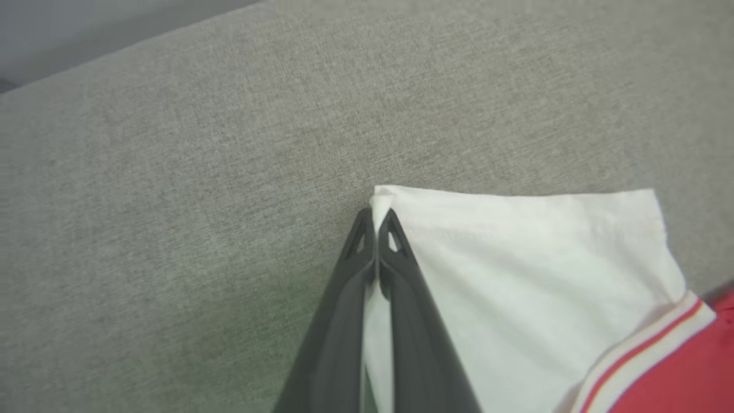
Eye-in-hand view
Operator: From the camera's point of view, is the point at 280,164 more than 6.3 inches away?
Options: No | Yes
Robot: No
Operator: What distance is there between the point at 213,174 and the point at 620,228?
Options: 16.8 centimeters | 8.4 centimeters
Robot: 16.8 centimeters
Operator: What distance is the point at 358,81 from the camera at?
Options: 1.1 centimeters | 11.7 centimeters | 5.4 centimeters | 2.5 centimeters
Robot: 11.7 centimeters
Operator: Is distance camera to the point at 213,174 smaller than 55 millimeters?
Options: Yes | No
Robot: No
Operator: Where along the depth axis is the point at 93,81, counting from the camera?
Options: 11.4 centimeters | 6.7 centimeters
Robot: 11.4 centimeters
